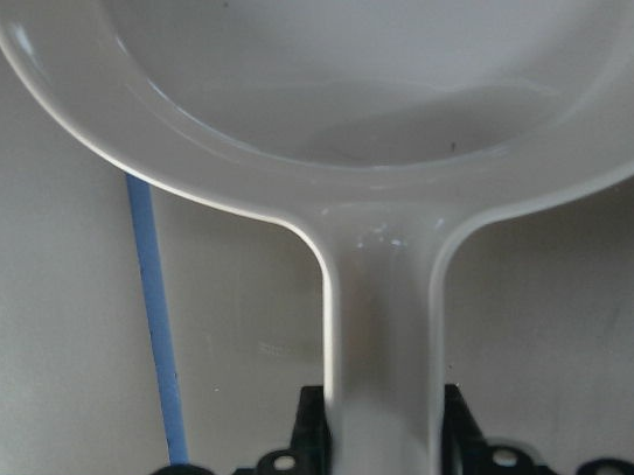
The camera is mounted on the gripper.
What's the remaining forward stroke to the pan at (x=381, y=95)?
~2 inches.
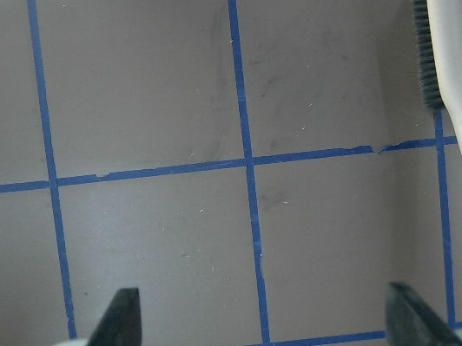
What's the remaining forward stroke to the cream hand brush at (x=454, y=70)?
~11 inches.
